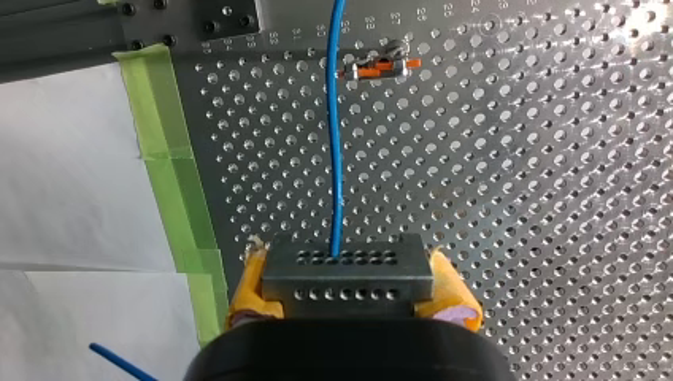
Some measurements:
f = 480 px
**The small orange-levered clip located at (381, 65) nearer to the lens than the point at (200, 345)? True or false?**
True

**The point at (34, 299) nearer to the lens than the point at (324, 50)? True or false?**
False

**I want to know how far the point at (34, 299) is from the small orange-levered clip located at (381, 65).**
About 51 cm apart.

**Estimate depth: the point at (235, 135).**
43 cm.

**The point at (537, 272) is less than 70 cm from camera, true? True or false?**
True

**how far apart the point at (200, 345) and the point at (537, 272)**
About 35 cm apart.

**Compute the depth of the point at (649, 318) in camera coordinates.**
Roughly 42 cm from the viewpoint.

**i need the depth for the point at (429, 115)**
Depth: 39 cm.

